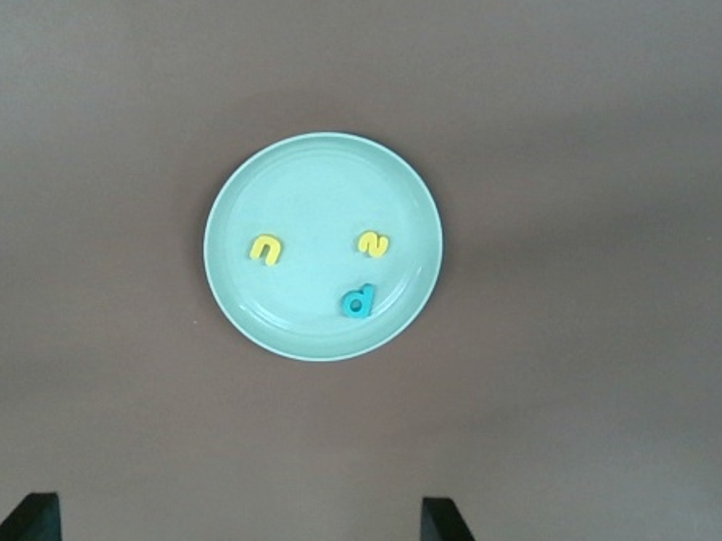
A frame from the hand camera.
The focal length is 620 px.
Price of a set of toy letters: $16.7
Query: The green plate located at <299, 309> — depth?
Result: 55.0 centimeters.
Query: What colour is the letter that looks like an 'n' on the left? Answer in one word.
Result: Yellow
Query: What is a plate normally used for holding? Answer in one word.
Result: Food
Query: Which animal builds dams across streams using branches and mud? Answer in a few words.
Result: The beaver
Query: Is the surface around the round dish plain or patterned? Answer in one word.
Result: Plain
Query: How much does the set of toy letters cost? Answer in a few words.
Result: $16.7
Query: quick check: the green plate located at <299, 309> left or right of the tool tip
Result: Right.
